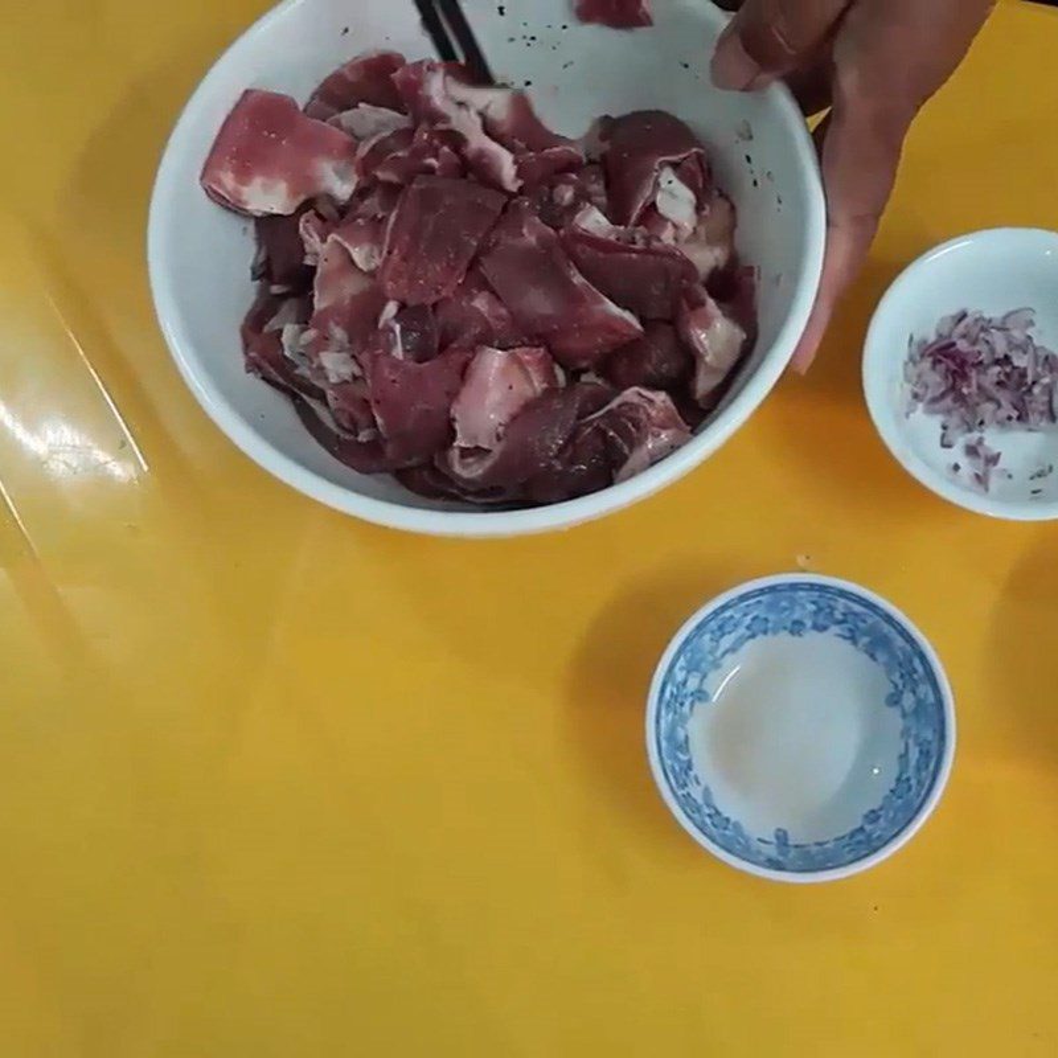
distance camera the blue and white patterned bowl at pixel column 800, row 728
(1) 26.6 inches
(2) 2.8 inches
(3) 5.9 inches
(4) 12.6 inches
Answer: 1
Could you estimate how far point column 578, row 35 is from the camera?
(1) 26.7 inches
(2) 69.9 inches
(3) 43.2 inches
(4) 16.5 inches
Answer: 1
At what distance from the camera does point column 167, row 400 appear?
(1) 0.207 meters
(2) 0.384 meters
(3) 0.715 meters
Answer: 3
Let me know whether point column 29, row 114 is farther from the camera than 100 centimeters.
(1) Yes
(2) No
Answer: 2
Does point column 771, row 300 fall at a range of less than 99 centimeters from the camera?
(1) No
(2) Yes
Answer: 2
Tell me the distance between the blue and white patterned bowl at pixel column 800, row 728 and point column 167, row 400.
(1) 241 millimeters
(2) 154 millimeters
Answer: 1
